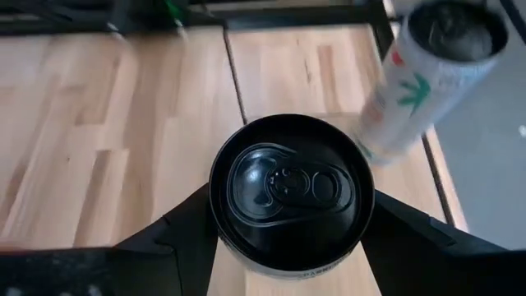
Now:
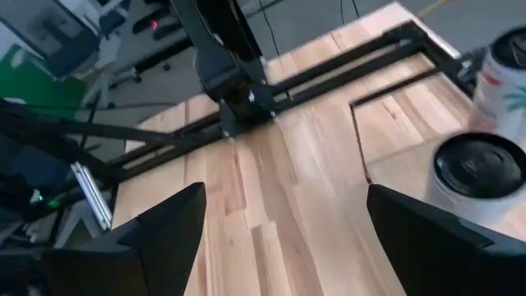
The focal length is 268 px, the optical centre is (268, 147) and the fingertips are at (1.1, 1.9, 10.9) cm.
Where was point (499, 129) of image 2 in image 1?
[382, 124]
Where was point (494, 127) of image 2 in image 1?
[379, 119]
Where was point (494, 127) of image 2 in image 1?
[379, 120]
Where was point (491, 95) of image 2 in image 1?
[389, 77]
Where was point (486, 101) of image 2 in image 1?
[382, 83]
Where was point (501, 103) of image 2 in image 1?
[396, 90]
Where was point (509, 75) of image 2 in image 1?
[414, 55]
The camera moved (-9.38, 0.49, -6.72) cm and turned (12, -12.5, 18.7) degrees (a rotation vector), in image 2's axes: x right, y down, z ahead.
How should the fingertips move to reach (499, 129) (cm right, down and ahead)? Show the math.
In image 1: (382, 124)
Lens distortion: small
Corrected for the turn = (382, 124) rotated by (-12, 12.5, -18.7) degrees = (450, 130)
Shift in x = 450 − 499 = -49 px
Pixels from centre = 450 − 268 = 182 px
Depth = (focal length × move right − pixels from centre × move ahead) / shift = (268 × (-9.38) − 182 × (-6.72)) / (-49) = (-2513.84 − (-1223.04)) / (-49) = -1290.8 / (-49) = 26.3 cm
Right of the camera ≈ 22.9 cm
Down from the camera ≈ -1.8 cm
From the fingertips = (right, down, depth) − fingertips = (22.9, -1.8, 26.3) − (1.1, 1.9, 10.9) = (21.8, -3.7, 15.4) cm
Is that point where the fingertips would close? no
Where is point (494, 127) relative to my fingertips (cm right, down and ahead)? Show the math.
In image 1: (379, 119)
Lens distortion: small
Corrected for the turn = (379, 119) rotated by (-12, 12.5, -18.7) degrees = (444, 127)
Shift in x = 444 − 494 = -50 px
Pixels from centre = 444 − 268 = 176 px
Depth = (focal length × move right − pixels from centre × move ahead) / shift = (268 × (-9.38) − 176 × (-6.72)) / (-50) = (-2513.84 − (-1182.72)) / (-50) = -1331.12 / (-50) = 26.6 cm
Right of the camera ≈ 22.7 cm
Down from the camera ≈ -2.1 cm
From the fingertips = (right, down, depth) − fingertips = (22.7, -2.1, 26.6) − (1.1, 1.9, 10.9) = (21.6, -4.0, 15.7) cm
Is that point where the fingertips would close? no
